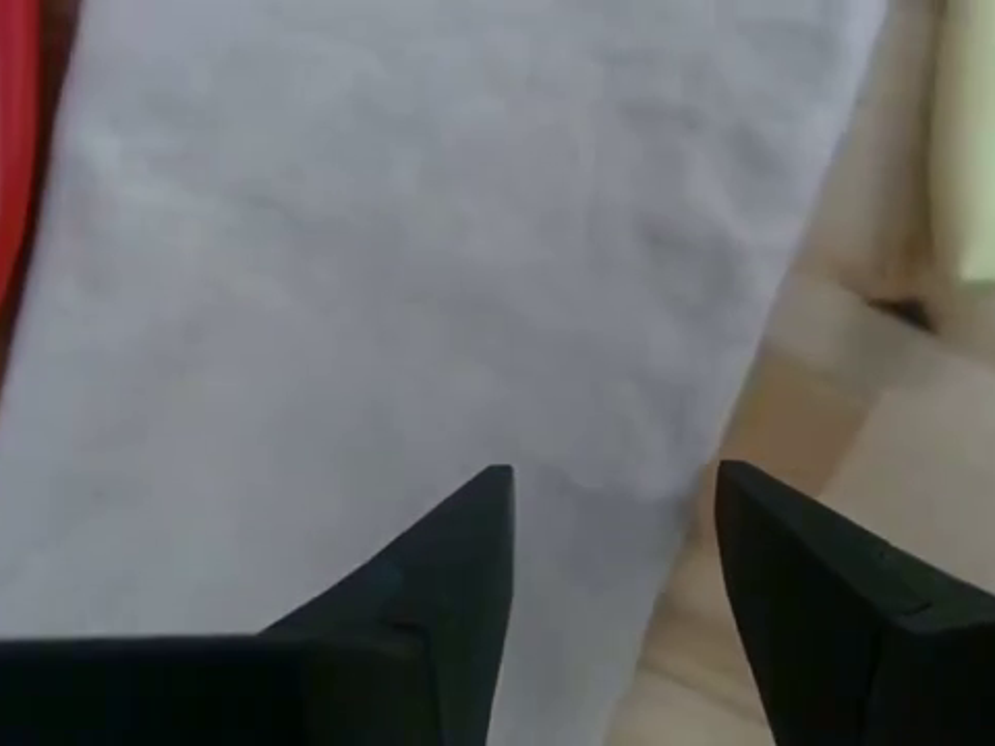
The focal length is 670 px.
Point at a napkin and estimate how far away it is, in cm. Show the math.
Pixel: (436, 272)
Endpoints: (35, 240), (738, 383)
Apparent size = √((738 − 35)² + (383 − 240)²) = 717 px
Real size ≈ 12.1 cm
Distance = focal length × real size / apparent size = 670 × 12.1 / 717 = 11.3 cm
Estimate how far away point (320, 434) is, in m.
0.12
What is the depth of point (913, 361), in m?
0.12
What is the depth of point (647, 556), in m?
0.12
